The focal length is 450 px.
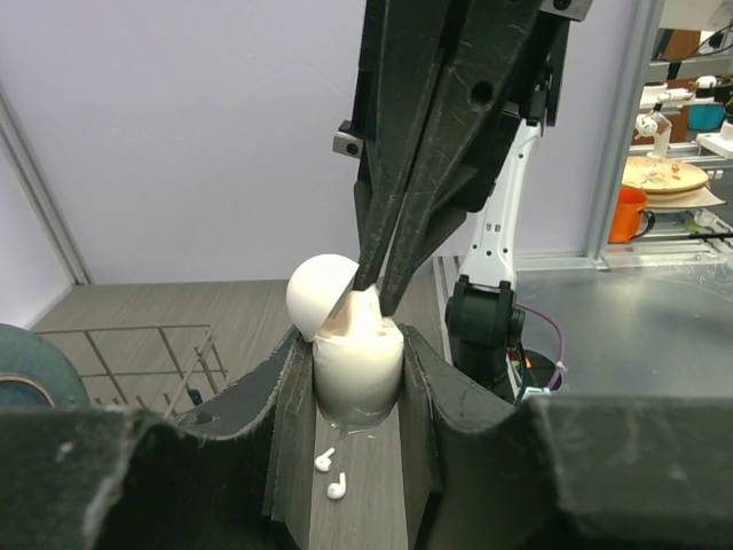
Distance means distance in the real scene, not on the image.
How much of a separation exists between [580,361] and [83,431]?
2.170 feet

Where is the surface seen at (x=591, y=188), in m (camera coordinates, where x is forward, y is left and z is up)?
(0.761, -0.382, 0.151)

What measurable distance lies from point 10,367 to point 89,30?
1.760ft

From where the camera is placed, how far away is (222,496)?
5.2 cm

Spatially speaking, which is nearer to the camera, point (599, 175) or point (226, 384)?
point (226, 384)

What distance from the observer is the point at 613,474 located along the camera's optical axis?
0.03 meters

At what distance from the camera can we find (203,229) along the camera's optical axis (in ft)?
2.80

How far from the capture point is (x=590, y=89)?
26.63 inches

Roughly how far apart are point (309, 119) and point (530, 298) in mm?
465

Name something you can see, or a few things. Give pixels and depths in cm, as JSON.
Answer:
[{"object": "plate", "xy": [662, 175], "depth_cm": 95.9}, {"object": "shelf", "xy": [687, 201], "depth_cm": 90.1}, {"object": "orange mug", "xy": [633, 214], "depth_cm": 81.6}]

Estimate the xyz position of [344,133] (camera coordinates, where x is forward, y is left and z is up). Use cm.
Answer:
(21.2, 1.1, 6.8)

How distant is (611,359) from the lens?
1.990ft

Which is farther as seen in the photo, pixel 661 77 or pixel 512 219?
pixel 661 77

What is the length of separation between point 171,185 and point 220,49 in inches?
10.05

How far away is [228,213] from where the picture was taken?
0.83m

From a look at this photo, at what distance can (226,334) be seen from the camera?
0.72m

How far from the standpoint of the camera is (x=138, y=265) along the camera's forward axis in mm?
903

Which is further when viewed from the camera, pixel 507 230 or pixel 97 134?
pixel 97 134
